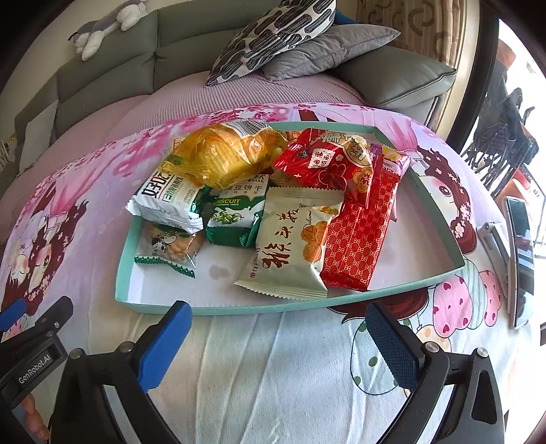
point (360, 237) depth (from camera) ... 0.15 metres.
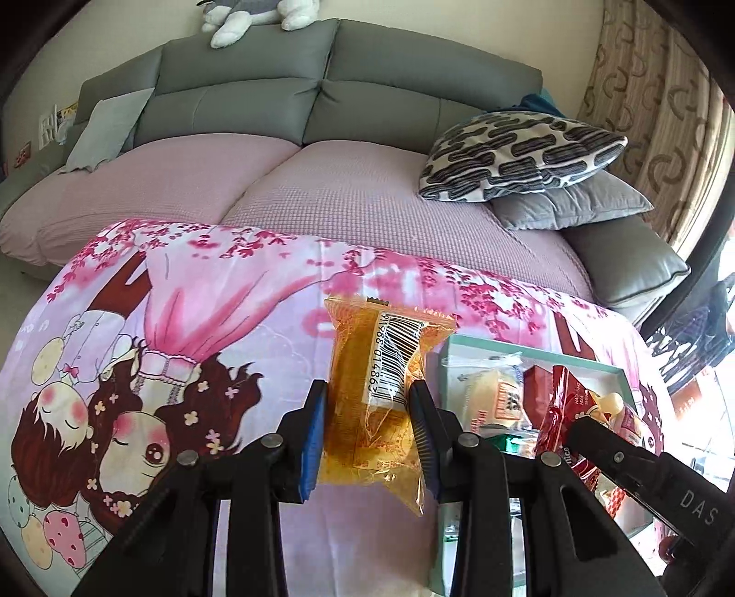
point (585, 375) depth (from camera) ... 0.28 metres.
